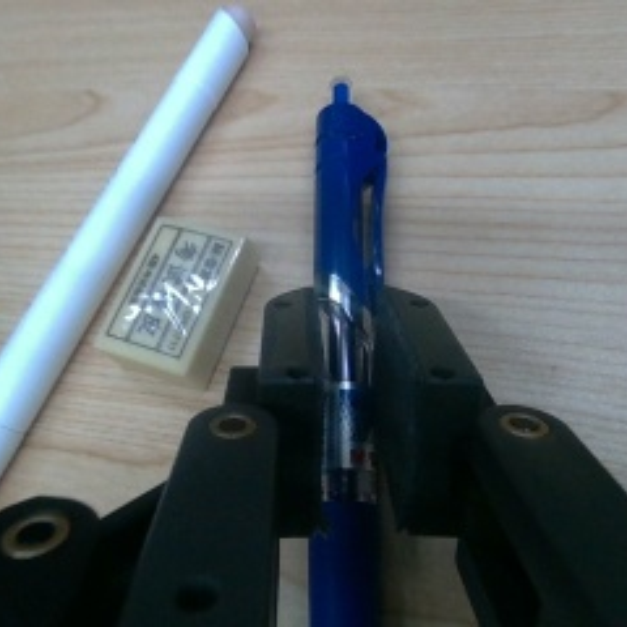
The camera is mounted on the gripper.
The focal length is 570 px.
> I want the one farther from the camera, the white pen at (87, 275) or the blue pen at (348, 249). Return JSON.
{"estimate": "white pen"}
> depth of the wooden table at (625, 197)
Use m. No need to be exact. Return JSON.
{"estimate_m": 0.12}
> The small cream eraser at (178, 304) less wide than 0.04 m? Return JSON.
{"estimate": true}
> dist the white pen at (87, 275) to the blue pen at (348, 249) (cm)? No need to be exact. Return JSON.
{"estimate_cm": 6}
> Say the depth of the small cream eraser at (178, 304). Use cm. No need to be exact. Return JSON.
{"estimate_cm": 11}
